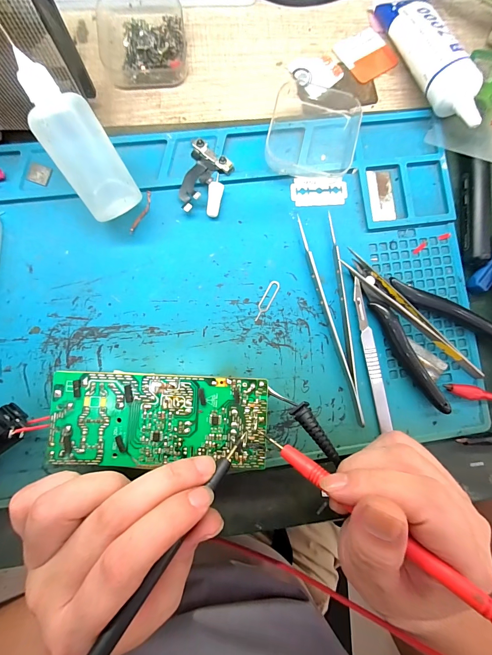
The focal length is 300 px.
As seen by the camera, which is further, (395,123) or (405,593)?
(395,123)

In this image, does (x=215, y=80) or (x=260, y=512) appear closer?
(x=260, y=512)

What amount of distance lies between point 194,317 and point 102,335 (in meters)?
0.066

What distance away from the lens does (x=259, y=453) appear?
0.187m

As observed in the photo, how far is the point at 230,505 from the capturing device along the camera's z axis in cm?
20.9

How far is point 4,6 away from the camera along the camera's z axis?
137 millimetres

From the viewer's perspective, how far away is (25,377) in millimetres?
205

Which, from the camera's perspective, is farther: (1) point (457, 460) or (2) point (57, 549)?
(1) point (457, 460)

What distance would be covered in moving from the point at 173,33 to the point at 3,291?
0.730 feet

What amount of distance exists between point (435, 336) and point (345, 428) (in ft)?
0.301

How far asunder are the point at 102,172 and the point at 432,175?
9.43 inches

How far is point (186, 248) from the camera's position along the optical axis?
0.714ft

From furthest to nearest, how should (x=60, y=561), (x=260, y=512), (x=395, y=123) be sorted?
(x=395, y=123) → (x=260, y=512) → (x=60, y=561)

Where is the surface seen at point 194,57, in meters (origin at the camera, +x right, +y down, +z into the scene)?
(-0.040, -0.210, 0.231)

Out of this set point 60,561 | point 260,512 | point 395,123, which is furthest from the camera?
point 395,123

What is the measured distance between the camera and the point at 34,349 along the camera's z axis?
207mm

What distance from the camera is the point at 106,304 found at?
0.691 ft

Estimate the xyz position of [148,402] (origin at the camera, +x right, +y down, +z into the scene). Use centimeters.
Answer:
(-6.1, 4.7, 18.6)

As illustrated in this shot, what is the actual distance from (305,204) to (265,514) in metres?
0.226

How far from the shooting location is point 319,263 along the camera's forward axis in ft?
0.730

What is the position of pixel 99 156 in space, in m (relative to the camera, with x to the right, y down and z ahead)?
(-0.089, -0.104, 0.181)

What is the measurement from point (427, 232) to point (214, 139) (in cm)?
17.5

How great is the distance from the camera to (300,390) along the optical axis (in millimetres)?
215
